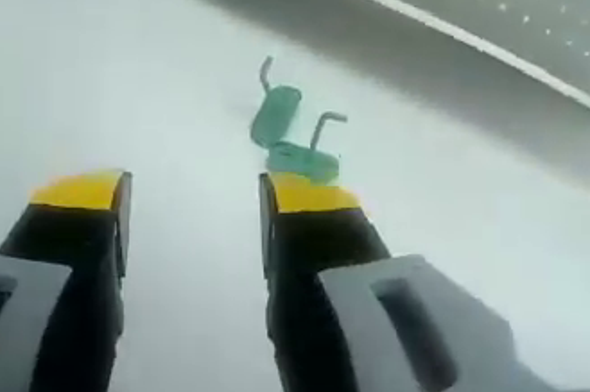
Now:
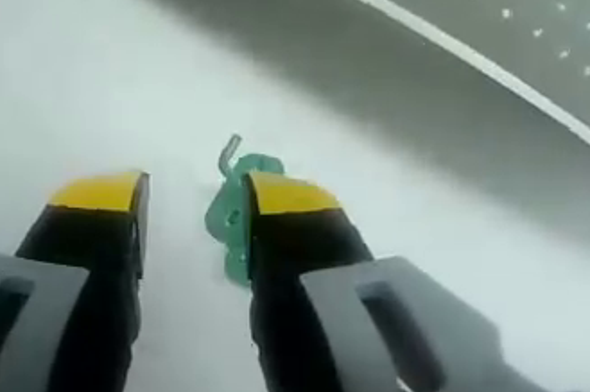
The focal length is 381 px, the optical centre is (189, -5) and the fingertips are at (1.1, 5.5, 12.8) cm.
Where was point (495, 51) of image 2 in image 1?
[474, 26]
